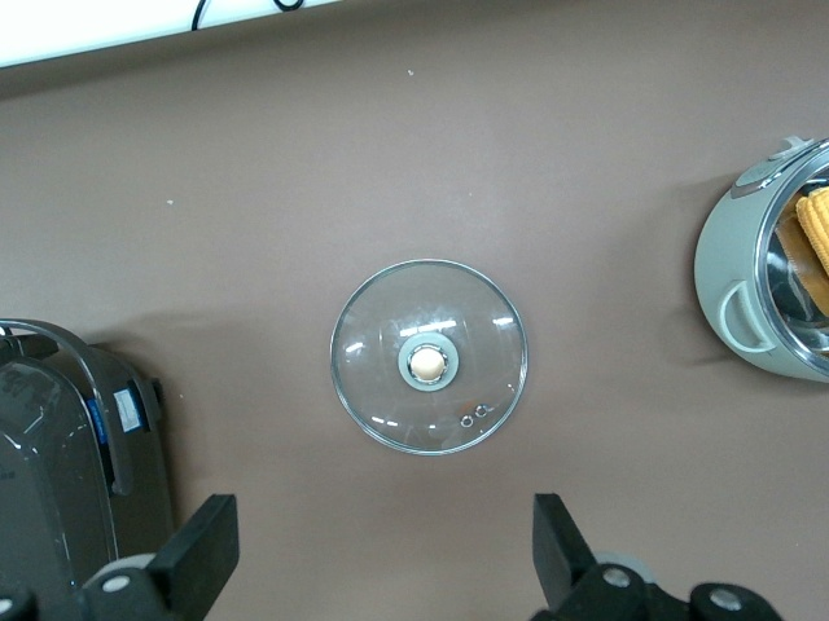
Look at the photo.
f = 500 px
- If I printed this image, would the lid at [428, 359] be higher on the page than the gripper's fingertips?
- yep
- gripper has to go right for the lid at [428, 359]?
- yep
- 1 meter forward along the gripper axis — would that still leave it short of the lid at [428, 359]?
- nope
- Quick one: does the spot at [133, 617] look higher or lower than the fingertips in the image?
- lower
